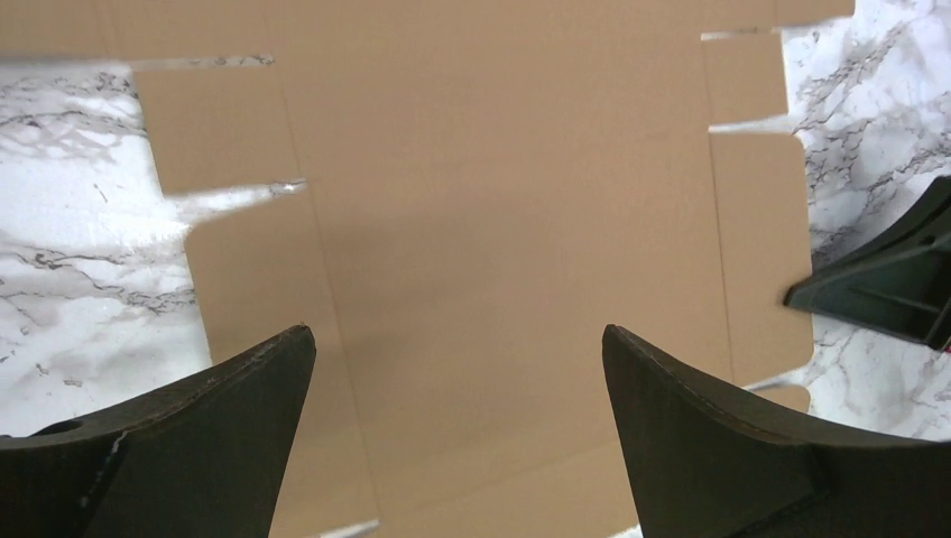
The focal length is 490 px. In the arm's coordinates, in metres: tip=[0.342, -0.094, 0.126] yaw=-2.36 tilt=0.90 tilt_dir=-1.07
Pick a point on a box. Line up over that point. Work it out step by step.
Box: pixel (529, 207)
Where the gripper would land: (393, 307)
Gap right in the picture ≈ 0.078 m
Gap up in the picture ≈ 0.054 m
Picture right, in the arm's axes = (cos(yaw), sin(yaw)) = (cos(-2.36), sin(-2.36)) = (-0.710, -0.704)
Picture up, in the arm's axes = (-sin(yaw), cos(yaw)) = (0.704, -0.710)
Move = gap right * picture right + gap up * picture up = 0.078 * (-0.710, -0.704) + 0.054 * (0.704, -0.710) = (-0.017, -0.093) m
Goal = tip + move = (0.342, -0.094) + (-0.017, -0.093) = (0.325, -0.187) m
Length of the move = sqrt((-0.017)^2 + (-0.093)^2) = 0.095 m
Already lined up (within 0.02 m)? 0.095 >= 0.02, so no
